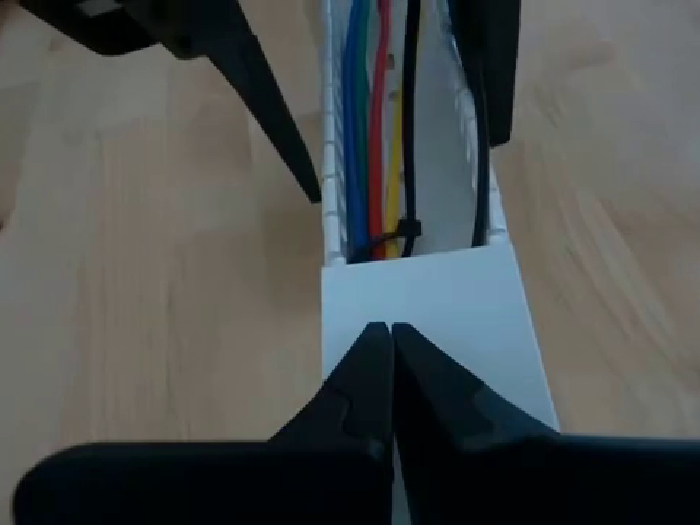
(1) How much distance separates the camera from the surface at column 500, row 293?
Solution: The camera is 11.5 centimeters from the surface at column 500, row 293.
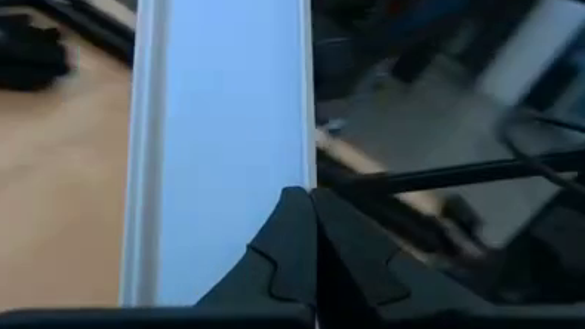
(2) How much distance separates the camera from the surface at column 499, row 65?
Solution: The camera is 395.3 centimeters from the surface at column 499, row 65.
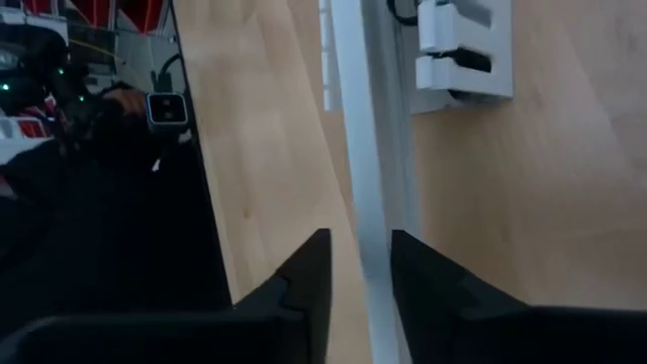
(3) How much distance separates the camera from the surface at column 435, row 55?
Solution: The camera is 9.8 centimeters from the surface at column 435, row 55.
